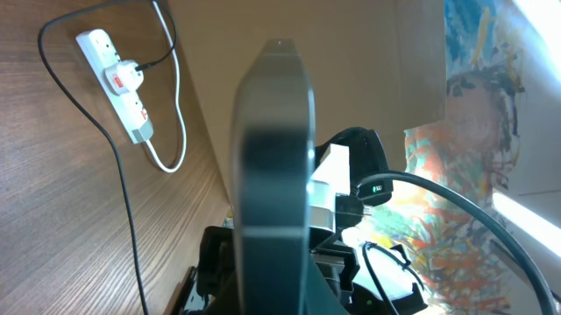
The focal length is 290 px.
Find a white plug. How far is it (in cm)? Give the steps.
Position in the image: (125, 79)
Opposite edges: (110, 84), (138, 70)
Size in pixels = √((138 - 110)² + (84 - 70)²) = 31 px
True size ≈ 5.0 cm
Depth = focal length × true size / size in pixels = 290 × 5.0 / 31 = 46.8 cm
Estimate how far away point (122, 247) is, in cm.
46.7
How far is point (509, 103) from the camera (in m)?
2.245
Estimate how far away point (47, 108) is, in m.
0.377
